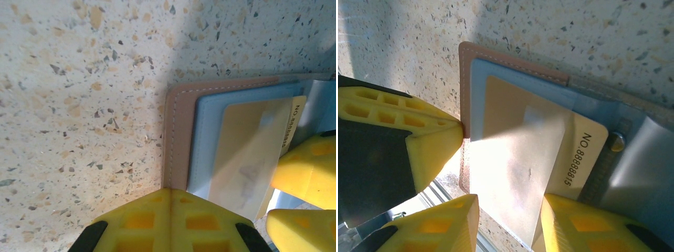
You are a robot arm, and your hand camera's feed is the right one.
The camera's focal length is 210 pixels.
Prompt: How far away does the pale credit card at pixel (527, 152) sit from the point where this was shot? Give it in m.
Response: 0.089

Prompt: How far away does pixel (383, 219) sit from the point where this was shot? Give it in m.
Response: 0.541

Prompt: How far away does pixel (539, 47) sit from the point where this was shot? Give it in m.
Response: 0.078

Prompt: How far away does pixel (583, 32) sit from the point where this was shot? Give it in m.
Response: 0.066

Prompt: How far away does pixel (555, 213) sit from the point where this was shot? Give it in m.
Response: 0.071

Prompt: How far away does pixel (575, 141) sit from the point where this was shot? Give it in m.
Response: 0.071

